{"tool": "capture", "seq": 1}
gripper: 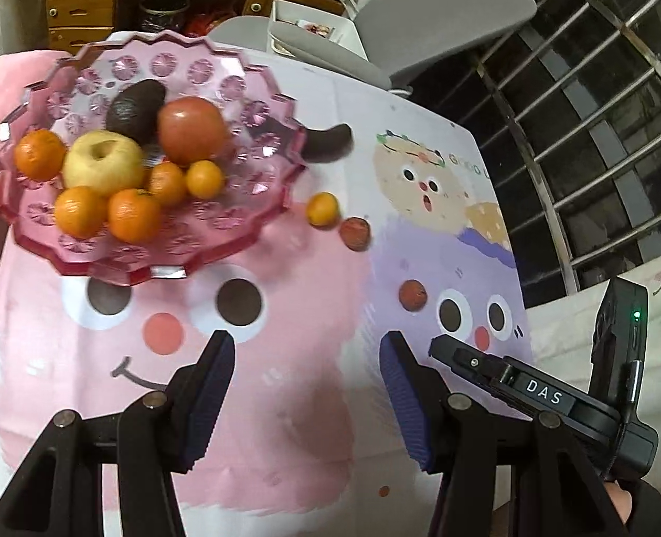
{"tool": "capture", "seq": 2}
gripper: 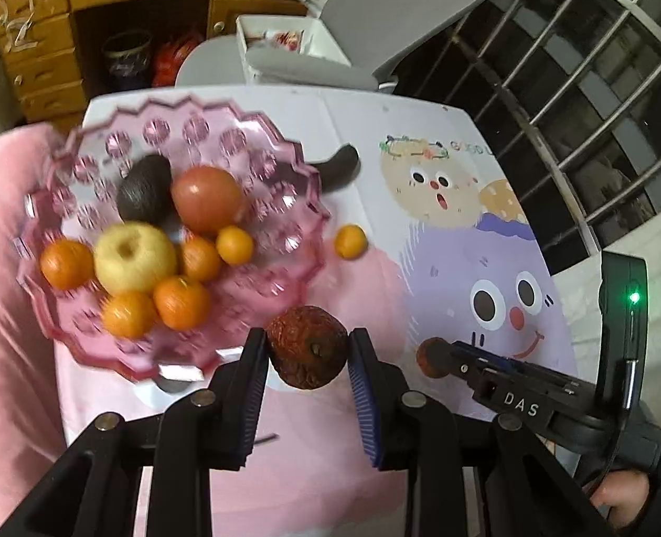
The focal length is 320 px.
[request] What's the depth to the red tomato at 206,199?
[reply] Roughly 25.3 centimeters.
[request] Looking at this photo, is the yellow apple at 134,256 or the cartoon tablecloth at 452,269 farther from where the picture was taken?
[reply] The cartoon tablecloth.
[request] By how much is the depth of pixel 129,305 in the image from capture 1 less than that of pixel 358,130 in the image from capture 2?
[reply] 21.0 centimeters.
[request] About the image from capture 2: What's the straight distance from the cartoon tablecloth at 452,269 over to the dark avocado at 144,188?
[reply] Roughly 35.4 centimeters.
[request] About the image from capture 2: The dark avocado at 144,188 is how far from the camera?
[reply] Roughly 24.4 centimeters.
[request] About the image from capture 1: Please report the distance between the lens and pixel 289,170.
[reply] Roughly 25.4 centimeters.
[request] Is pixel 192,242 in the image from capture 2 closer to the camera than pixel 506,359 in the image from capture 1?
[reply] No.
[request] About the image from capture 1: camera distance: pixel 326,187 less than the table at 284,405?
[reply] No.
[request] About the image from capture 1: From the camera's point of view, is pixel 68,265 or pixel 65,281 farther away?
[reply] Pixel 65,281.
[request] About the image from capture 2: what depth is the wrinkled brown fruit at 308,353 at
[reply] Roughly 10.7 centimeters.
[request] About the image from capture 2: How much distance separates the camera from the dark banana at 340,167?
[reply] Roughly 36.3 centimeters.
